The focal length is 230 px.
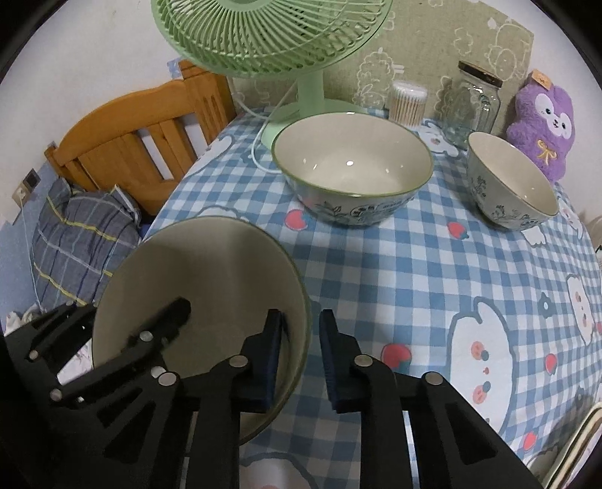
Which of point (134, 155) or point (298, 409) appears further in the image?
point (134, 155)

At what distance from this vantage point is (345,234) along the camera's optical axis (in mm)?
198

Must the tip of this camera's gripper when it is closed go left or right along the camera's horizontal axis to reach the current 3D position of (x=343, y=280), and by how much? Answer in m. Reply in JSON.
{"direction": "right", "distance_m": 0.033}

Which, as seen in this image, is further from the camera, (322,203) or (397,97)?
(397,97)

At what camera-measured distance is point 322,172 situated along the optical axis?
0.671ft

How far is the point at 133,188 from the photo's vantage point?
604 mm

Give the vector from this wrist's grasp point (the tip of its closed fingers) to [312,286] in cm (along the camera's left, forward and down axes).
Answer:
(-0.9, 4.7, -1.6)

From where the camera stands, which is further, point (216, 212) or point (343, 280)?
point (216, 212)

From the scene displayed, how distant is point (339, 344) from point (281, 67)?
0.732 ft

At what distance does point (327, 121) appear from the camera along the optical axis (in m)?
0.191

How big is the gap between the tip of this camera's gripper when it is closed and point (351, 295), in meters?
0.056

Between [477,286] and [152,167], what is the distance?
74.8 centimetres

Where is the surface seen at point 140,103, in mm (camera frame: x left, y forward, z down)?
(352, 335, -344)

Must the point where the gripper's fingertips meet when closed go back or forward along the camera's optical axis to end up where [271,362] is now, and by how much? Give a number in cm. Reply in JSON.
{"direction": "back", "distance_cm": 5.1}

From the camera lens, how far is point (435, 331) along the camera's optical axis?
0.145 meters

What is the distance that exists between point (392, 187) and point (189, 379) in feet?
0.668

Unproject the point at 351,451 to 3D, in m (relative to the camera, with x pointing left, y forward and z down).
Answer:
(-0.034, 0.109, 0.126)

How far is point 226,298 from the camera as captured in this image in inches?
5.78

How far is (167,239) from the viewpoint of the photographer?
0.422 feet

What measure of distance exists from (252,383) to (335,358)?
3.2 cm

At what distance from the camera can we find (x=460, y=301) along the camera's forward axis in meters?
0.154

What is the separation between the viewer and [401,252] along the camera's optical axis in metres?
0.183

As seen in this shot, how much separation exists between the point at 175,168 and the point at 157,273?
20.19 inches

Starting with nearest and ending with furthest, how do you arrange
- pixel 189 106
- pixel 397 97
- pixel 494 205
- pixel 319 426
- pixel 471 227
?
1. pixel 319 426
2. pixel 494 205
3. pixel 471 227
4. pixel 397 97
5. pixel 189 106

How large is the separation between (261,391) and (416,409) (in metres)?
0.052

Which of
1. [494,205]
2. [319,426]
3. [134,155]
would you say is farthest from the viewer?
[134,155]

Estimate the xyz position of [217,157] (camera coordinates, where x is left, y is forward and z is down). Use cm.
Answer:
(11.2, 28.2, -13.9)
